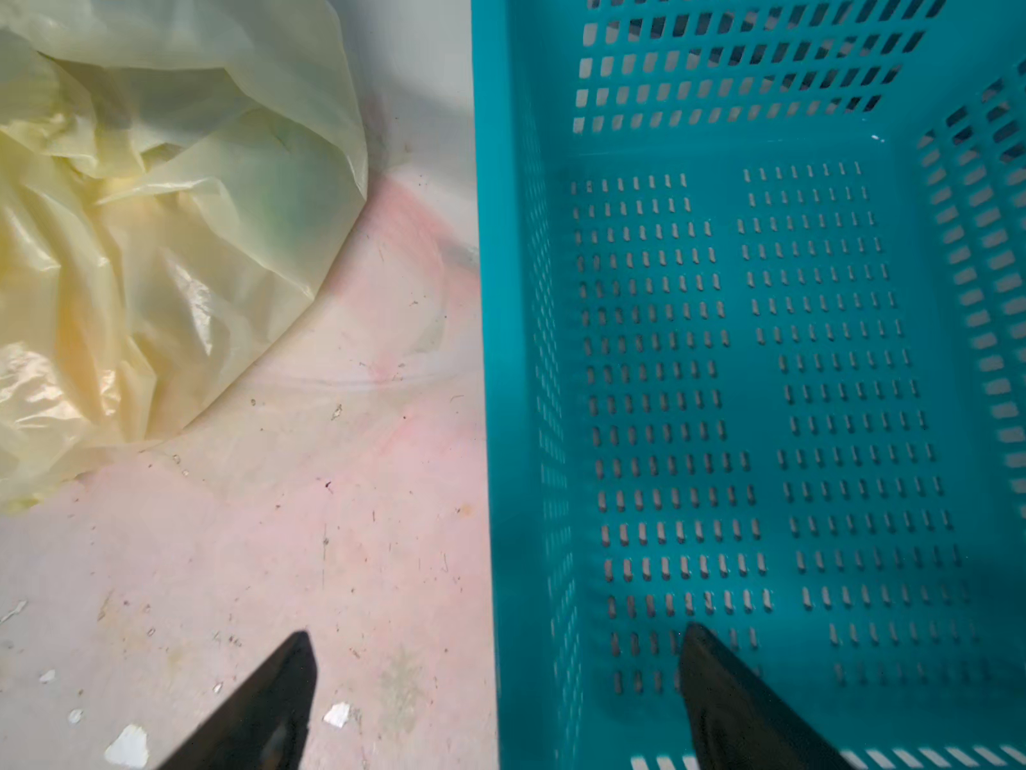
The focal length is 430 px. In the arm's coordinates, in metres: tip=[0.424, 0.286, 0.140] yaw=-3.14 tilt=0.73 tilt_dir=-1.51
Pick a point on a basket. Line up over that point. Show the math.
Basket: at (731, 400)
Spot straight below the gripper: (487, 634)
Offset right in the picture ≈ 0.119 m
Offset up in the picture ≈ 0.081 m
Picture right, in the arm's axes = (cos(yaw), sin(yaw)) = (cos(-3.14), sin(-3.14)) = (-1.000, -0.002)
Picture up, in the arm's axes = (-sin(yaw), cos(yaw)) = (0.002, -1.000)
Move = offset right × picture right + offset up × picture up = 0.119 × (-1.000, -0.002) + 0.081 × (0.002, -1.000) = (-0.119, -0.081) m
Goal = tip + move = (0.424, 0.286) + (-0.119, -0.081) = (0.305, 0.205) m
Length of the move = √((-0.119)² + (-0.081)²) = 0.144 m
Lined up before the move (within 0.02 m)? 0.144 ≥ 0.02, so no
